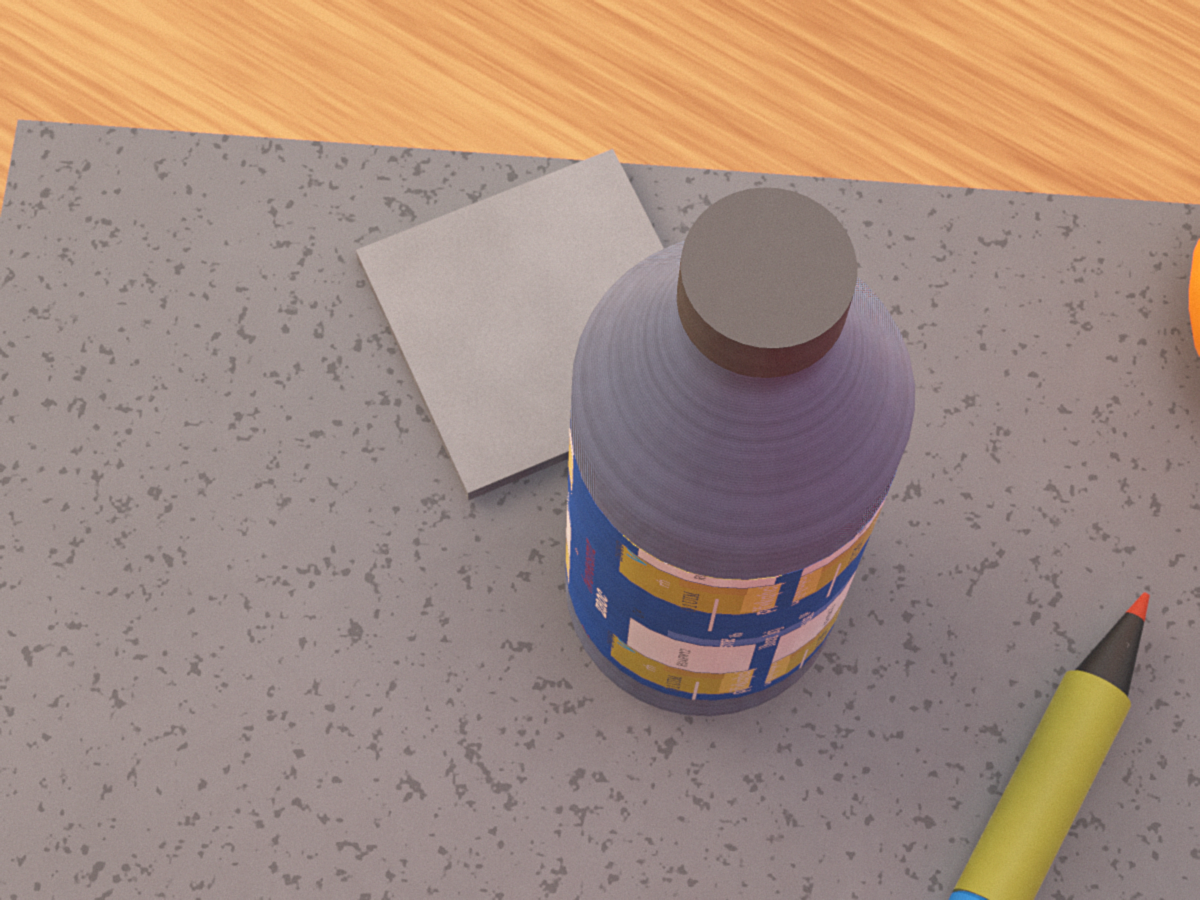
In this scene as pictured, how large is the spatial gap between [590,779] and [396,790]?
0.148 ft

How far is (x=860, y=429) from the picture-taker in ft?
1.399

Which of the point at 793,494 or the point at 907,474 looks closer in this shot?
the point at 793,494

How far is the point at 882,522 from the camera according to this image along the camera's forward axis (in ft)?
1.858

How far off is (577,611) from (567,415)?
0.056 meters

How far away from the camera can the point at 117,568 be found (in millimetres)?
558

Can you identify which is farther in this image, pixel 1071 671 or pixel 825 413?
pixel 1071 671

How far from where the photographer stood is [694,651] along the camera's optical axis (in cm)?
49.8

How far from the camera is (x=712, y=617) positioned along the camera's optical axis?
1.553 feet

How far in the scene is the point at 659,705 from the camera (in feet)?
1.791

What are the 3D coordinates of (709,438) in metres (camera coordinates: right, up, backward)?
(0.020, 0.002, -0.418)

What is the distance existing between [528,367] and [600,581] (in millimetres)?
95

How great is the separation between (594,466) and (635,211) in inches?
6.43

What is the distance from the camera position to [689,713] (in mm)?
547

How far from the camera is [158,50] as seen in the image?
1.997 ft

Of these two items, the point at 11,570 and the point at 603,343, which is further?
the point at 11,570

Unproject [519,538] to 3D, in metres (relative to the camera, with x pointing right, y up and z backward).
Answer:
(-0.019, -0.021, -0.563)
